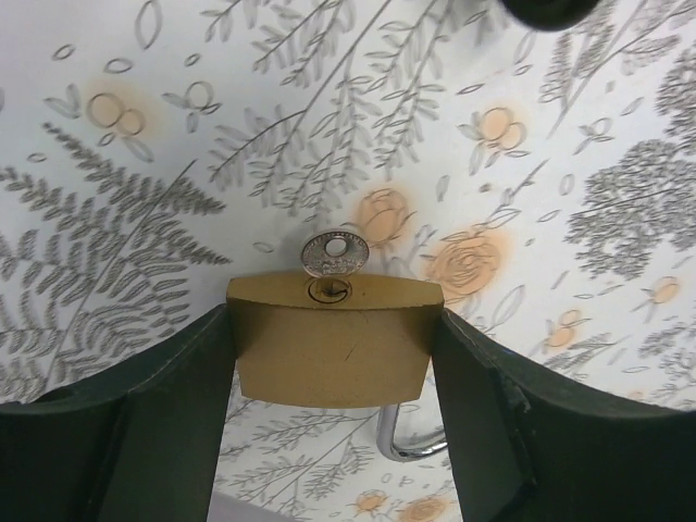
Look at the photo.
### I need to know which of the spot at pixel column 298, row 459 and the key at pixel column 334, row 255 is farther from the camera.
the spot at pixel column 298, row 459

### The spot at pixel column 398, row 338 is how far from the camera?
roughly 13.3 centimetres

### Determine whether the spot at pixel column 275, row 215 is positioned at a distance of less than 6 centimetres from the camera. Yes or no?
no

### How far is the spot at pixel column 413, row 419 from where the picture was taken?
roughly 20.0 centimetres

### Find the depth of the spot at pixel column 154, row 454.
roughly 7.8 centimetres

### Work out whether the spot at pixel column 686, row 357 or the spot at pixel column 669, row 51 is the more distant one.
the spot at pixel column 686, row 357

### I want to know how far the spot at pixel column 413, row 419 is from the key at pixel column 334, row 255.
roughly 10.6 centimetres

